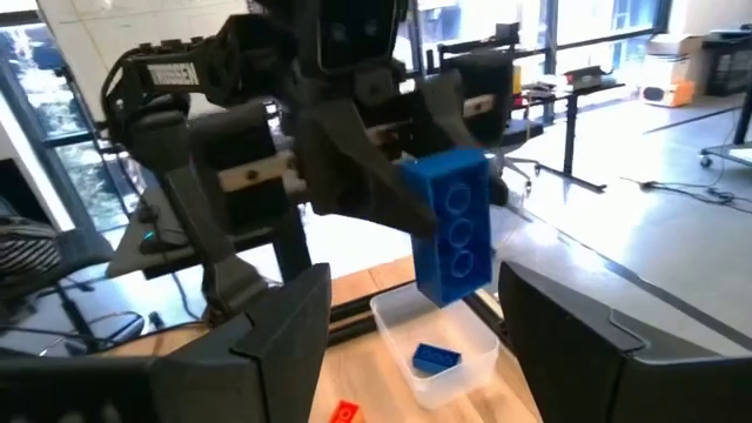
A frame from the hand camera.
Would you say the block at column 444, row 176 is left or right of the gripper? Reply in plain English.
Looks like right.
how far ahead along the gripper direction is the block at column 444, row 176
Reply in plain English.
7.7cm.
